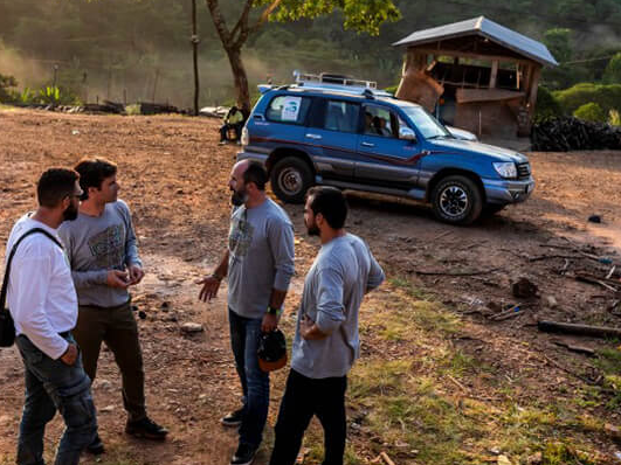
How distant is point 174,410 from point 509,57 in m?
22.2

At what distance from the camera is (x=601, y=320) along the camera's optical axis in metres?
7.70

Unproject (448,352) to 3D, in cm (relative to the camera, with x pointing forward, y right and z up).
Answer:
(676, 137, -117)

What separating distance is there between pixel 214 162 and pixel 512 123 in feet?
43.8

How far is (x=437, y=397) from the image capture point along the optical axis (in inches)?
232

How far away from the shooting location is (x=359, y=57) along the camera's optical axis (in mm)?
64549

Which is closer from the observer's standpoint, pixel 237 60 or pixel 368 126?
pixel 368 126

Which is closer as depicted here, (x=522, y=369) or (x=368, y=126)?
(x=522, y=369)

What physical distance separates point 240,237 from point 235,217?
162 millimetres

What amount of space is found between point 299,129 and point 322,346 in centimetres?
780

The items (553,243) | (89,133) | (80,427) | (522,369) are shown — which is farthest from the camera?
(89,133)

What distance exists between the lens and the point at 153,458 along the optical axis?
15.6ft

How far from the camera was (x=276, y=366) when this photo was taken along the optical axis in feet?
13.8

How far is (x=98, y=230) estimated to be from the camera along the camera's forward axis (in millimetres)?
4371

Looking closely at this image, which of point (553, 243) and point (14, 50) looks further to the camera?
point (14, 50)

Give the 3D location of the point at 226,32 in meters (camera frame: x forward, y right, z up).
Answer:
(20.85, -2.62, 6.28)

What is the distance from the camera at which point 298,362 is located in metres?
4.01

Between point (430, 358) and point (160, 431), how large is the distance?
9.14 feet

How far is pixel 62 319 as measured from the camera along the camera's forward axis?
3664mm

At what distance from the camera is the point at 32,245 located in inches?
139

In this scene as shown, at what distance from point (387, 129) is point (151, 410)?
22.5 ft

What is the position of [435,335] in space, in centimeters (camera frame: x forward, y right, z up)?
(712, 131, -107)

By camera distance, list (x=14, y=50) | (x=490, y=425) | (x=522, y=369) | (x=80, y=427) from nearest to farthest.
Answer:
(x=80, y=427) < (x=490, y=425) < (x=522, y=369) < (x=14, y=50)
